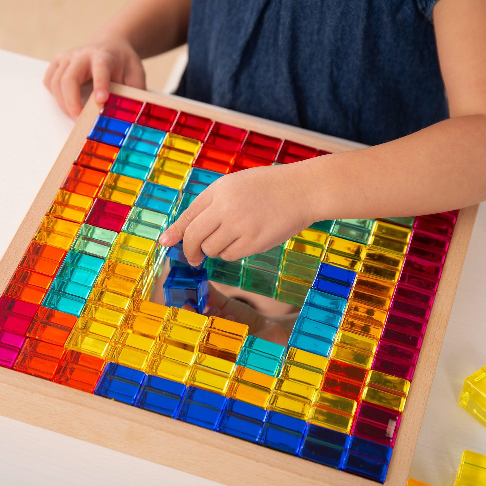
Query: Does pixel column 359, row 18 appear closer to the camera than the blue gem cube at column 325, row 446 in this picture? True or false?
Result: false
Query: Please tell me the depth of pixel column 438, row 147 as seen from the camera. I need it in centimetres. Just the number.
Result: 51.0
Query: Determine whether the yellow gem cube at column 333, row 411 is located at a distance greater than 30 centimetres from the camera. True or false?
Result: true
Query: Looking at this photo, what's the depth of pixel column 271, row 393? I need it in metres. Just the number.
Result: 0.457
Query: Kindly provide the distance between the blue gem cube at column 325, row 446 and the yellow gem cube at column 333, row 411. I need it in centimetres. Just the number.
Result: 2.0
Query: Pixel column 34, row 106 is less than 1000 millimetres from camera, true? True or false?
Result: true
